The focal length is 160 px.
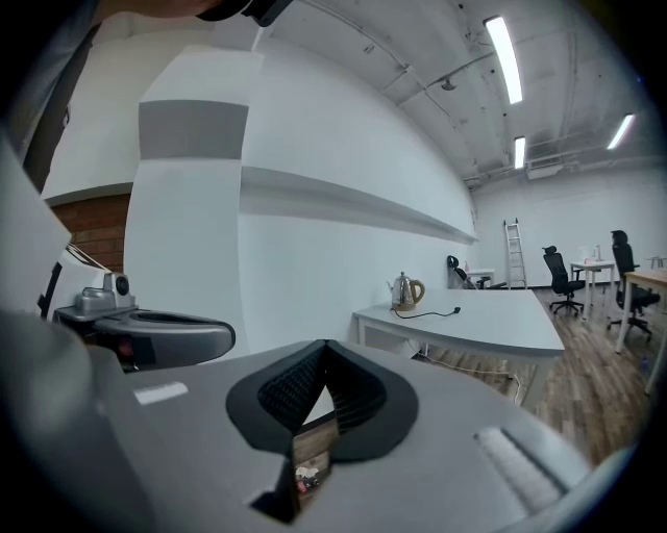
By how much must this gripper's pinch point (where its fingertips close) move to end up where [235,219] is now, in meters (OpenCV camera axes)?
(-0.328, -0.211, 0.387)

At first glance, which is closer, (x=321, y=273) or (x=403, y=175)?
(x=321, y=273)

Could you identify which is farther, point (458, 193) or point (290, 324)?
point (458, 193)

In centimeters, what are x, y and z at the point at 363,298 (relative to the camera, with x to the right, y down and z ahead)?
(22.0, 23.2, 104.1)

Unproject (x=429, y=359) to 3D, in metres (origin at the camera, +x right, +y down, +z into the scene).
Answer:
(1.014, 0.978, 1.311)

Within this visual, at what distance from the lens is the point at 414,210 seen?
125.0 centimetres

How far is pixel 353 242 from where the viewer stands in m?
1.02

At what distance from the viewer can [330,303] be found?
2.956ft

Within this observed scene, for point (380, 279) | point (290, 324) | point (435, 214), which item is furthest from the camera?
point (435, 214)

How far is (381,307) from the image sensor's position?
3.348ft

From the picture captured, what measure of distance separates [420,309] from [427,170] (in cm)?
172.1

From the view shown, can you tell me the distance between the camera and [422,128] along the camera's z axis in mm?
1862

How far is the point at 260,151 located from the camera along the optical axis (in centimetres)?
57.5

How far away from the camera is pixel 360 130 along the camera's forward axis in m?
0.96

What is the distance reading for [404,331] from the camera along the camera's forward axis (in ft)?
2.22

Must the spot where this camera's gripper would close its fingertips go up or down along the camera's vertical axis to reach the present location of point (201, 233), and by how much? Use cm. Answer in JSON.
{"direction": "up", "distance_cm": 15.4}

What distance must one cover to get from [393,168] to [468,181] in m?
4.06

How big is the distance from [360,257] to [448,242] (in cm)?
200.4

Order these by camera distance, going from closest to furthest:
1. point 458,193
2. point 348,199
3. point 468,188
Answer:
1. point 348,199
2. point 458,193
3. point 468,188

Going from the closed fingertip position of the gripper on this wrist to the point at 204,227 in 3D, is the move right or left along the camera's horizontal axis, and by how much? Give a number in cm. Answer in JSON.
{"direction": "left", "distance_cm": 41.5}

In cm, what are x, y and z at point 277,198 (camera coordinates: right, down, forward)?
(-27.6, -34.4, 76.6)

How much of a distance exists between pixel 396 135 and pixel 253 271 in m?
1.78

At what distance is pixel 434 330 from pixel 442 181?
2.31 m

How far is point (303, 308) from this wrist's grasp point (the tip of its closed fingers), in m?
0.74

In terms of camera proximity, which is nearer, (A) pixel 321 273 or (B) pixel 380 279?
(A) pixel 321 273

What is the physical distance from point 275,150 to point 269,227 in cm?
36.9

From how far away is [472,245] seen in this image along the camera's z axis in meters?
3.35
